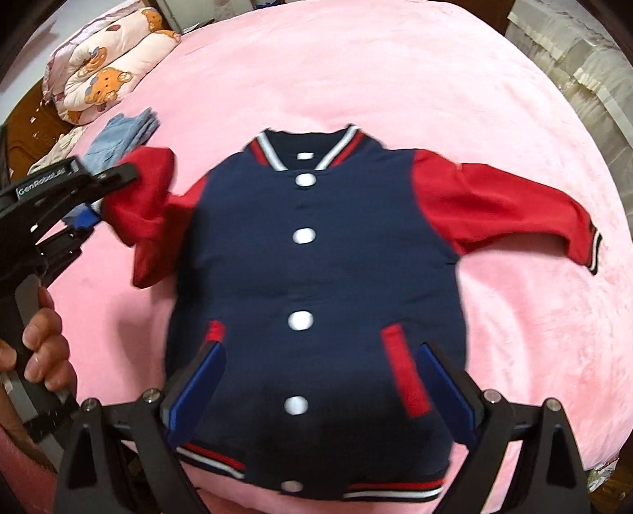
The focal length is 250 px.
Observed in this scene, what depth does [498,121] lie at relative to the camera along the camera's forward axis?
27.2 cm

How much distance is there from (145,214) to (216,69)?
58.4 centimetres

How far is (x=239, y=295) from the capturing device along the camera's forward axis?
0.23 metres

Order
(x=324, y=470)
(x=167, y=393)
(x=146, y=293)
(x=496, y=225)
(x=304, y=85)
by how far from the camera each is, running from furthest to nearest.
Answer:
(x=304, y=85), (x=146, y=293), (x=496, y=225), (x=324, y=470), (x=167, y=393)

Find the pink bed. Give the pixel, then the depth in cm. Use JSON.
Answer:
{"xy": [402, 74], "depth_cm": 34.2}

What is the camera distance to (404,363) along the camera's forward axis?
0.19 m

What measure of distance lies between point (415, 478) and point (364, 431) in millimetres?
75

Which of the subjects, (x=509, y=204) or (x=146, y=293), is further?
(x=146, y=293)

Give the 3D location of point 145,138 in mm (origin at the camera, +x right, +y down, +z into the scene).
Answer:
(-354, -253, 387)

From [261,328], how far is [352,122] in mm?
285

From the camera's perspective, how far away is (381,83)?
336mm

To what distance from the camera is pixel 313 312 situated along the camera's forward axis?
21.8 cm

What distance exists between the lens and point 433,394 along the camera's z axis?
0.299ft

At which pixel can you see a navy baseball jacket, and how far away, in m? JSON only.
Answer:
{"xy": [312, 270], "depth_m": 0.234}

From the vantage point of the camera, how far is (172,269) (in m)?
0.26

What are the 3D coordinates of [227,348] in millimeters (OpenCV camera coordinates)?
(-87, 87, 220)

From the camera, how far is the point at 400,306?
20.8cm

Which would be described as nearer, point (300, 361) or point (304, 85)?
point (300, 361)

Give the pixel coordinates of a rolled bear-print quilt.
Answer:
[104, 65]

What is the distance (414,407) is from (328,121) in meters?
0.36
